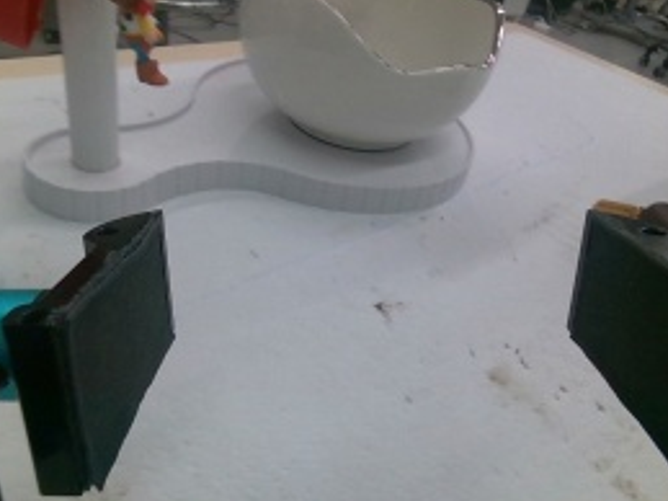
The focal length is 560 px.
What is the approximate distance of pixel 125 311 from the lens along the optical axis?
0.082m

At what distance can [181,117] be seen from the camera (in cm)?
29.3

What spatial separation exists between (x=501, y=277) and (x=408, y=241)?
1.81 inches

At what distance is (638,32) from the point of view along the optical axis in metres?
3.548

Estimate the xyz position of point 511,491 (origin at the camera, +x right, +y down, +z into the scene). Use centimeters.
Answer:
(5.5, 7.4, 17.4)

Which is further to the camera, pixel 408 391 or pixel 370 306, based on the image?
pixel 370 306

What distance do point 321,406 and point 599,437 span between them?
0.099m

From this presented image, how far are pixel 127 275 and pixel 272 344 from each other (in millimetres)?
121

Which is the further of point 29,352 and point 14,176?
point 14,176

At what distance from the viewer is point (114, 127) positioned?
23.6 cm

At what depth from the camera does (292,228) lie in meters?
0.257

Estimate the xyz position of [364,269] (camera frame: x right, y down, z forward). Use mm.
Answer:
(13, 8, 245)

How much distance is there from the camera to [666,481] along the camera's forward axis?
0.621ft

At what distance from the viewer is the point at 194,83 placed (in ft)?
1.076

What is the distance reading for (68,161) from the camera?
24.2cm

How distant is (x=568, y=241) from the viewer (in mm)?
299

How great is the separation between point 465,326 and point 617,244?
0.463 ft

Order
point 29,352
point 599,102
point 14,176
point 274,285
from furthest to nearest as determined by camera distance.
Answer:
point 599,102
point 14,176
point 274,285
point 29,352

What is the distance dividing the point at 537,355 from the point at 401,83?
0.130m

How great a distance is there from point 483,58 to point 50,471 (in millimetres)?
282

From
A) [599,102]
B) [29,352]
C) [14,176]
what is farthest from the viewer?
[599,102]

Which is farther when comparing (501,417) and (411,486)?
(501,417)

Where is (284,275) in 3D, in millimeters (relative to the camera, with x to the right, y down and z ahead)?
(-20, 10, 231)
